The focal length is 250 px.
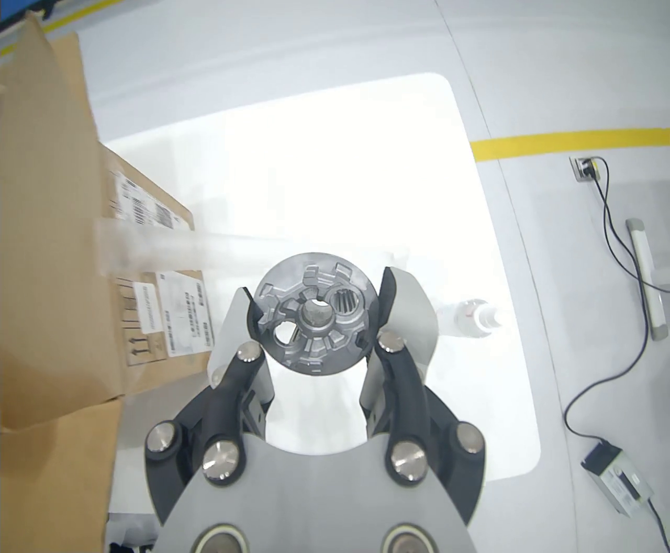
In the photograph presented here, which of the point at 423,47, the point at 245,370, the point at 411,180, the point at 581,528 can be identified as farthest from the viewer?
the point at 423,47

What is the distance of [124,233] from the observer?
22.6 cm

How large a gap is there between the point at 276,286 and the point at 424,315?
0.06m

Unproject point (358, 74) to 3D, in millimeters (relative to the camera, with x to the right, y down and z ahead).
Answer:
(146, -969, 1122)

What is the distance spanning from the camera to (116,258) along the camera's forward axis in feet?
0.71

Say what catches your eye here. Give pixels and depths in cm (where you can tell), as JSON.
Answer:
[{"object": "small white spray bottle", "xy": [475, 316], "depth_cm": 22.9}, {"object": "cable", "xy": [644, 328]}, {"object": "wall socket", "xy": [585, 169], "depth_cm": 97.0}, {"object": "power adapter", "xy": [621, 479]}, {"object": "box", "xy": [48, 261]}]

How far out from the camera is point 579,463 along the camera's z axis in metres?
0.81

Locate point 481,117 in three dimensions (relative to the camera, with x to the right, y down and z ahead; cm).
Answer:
(69.3, -73.6, 106.2)

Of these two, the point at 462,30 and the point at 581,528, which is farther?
the point at 462,30

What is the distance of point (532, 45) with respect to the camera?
1.11 meters

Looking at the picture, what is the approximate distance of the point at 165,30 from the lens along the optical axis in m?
1.22

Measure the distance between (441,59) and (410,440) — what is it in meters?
1.62

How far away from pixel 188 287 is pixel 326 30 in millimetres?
1541

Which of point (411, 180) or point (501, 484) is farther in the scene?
point (501, 484)

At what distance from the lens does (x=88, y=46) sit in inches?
48.72

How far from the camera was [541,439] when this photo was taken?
841mm

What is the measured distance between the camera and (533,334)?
0.90 metres

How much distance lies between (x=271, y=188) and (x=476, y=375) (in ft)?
1.27
